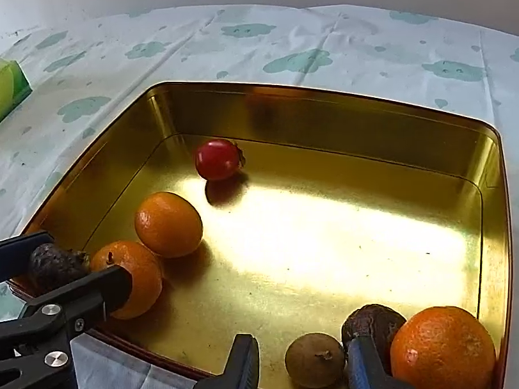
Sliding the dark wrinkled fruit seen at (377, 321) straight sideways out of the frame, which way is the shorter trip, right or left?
right
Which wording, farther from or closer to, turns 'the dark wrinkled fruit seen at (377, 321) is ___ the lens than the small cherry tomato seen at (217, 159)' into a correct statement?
closer to
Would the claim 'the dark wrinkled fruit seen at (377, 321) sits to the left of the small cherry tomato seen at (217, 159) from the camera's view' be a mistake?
yes
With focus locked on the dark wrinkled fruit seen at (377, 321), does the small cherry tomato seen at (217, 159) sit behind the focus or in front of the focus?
behind the focus
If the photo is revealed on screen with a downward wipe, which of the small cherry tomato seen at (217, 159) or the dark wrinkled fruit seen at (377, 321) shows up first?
the small cherry tomato
